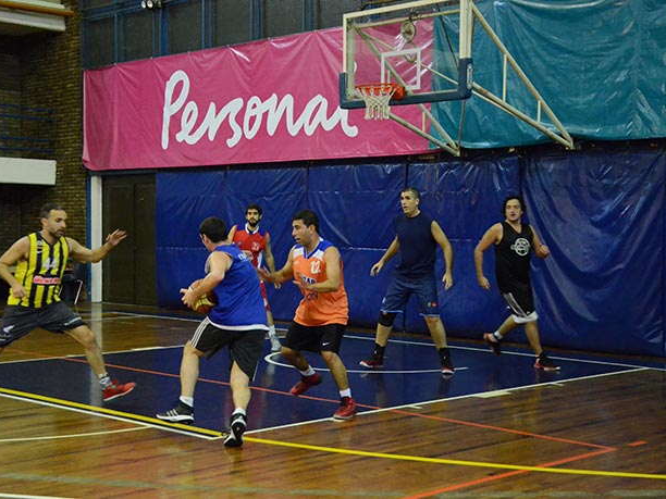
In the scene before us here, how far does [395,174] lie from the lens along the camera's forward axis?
16.9 m

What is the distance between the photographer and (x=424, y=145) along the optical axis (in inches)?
641

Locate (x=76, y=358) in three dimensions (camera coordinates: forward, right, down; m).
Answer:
(12.95, -3.31, 1.40)

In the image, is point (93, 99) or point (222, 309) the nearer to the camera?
point (222, 309)

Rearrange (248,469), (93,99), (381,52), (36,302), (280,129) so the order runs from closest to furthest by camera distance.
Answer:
(248,469) < (36,302) < (381,52) < (280,129) < (93,99)

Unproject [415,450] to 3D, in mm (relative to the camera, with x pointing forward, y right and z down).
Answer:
(7755, 632, 1550)

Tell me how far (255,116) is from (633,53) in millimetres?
7881

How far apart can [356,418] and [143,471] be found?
8.25ft

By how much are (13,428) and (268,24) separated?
12.7 m

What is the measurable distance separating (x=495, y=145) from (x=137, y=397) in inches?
296

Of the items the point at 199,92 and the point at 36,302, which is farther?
the point at 199,92

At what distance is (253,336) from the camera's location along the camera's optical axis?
8.09 meters

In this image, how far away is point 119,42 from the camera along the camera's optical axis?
22.6m

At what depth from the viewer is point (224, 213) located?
1993 centimetres

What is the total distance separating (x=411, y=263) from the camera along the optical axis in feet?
39.8

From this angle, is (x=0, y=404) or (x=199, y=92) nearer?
(x=0, y=404)

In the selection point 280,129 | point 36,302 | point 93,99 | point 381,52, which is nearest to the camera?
point 36,302

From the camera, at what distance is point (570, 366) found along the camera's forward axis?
12.7 m

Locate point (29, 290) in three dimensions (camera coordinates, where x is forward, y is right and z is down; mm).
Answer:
(9355, -2828, 386)

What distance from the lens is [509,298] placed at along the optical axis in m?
12.4

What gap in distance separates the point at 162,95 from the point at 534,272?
9840 mm

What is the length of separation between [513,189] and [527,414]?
21.5 ft

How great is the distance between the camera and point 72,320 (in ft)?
31.3
